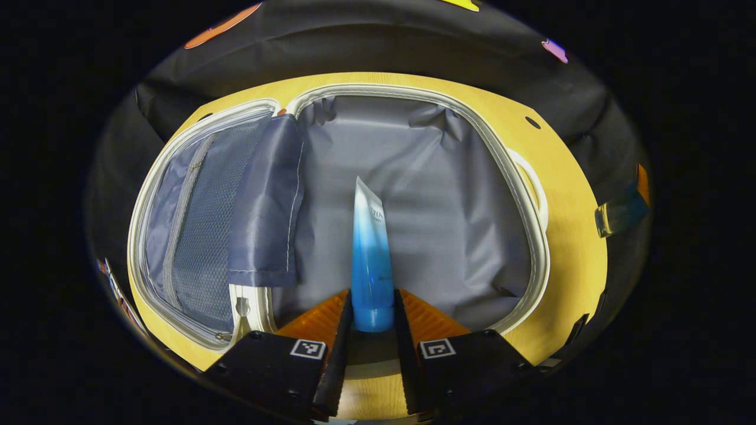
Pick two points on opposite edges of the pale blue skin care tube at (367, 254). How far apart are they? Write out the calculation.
Physical size ≈ 2.7 cm
Opposite edges: (352, 254), (388, 254)
Apparent size = 388 - 352 = 36 px
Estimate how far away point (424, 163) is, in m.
0.20
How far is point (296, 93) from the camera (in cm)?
26.2
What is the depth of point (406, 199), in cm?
18.6
